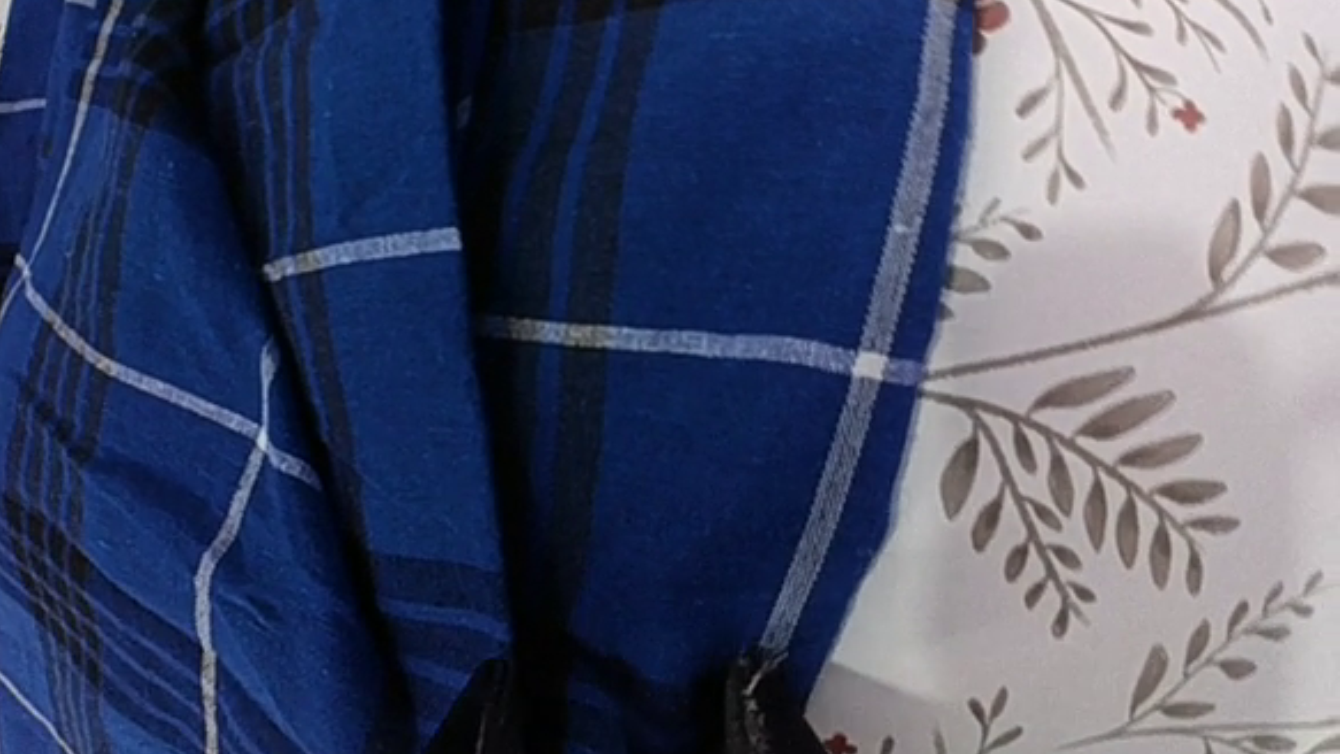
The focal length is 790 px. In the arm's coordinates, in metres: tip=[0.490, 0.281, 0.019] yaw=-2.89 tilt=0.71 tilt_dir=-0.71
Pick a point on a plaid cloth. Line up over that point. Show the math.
Plaid cloth: pixel (479, 118)
Where the gripper would land: (628, 682)
Offset right in the picture ≈ -0.020 m
Offset up in the picture ≈ 0.079 m
Picture right, in the arm's axes = (cos(yaw), sin(yaw)) = (cos(-2.89), sin(-2.89)) = (-0.969, -0.249)
Picture up, in the arm's axes = (-sin(yaw), cos(yaw)) = (0.249, -0.969)
Move = offset right × picture right + offset up × picture up = -0.020 × (-0.969, -0.249) + 0.079 × (0.249, -0.969) = (0.039, -0.072) m
New position = tip + move = (0.490, 0.281) + (0.039, -0.072) = (0.529, 0.209) m
Length of the move = √(0.039² + (-0.072)²) = 0.082 m
Lined up to begin with (within 0.02 m)? 0.082 ≥ 0.02, so no
